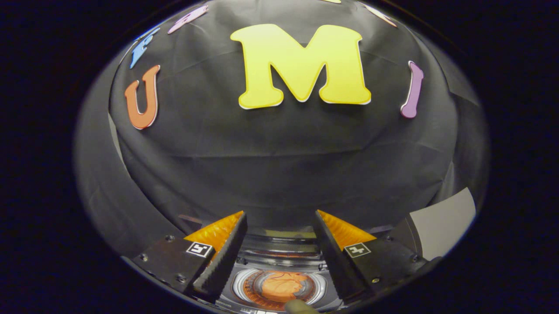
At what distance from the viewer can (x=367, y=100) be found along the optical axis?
28.4 cm

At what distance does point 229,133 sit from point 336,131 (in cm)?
30.1

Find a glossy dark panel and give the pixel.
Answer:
[279, 246]

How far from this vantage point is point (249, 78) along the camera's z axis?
275 mm

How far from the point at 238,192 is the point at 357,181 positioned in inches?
18.55

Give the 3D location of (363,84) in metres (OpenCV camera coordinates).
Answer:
(0.199, -0.214, 0.260)

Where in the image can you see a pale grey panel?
(445,220)

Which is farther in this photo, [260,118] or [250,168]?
[250,168]

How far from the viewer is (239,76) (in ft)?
0.917

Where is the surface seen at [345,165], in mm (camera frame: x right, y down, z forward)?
(207, 25, 438)

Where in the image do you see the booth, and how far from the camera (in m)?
(279, 174), 0.462 m

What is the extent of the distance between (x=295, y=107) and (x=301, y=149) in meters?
0.139

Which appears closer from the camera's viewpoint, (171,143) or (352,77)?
(352,77)

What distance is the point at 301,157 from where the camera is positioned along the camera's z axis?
0.417m

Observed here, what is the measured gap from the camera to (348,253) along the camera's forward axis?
60 mm

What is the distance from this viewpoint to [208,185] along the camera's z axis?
1.683 ft

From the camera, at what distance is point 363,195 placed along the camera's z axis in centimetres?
53.5

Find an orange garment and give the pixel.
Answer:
(279, 284)

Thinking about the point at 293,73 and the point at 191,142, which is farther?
the point at 191,142

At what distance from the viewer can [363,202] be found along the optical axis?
1.844ft

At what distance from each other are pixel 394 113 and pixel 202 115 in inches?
23.10
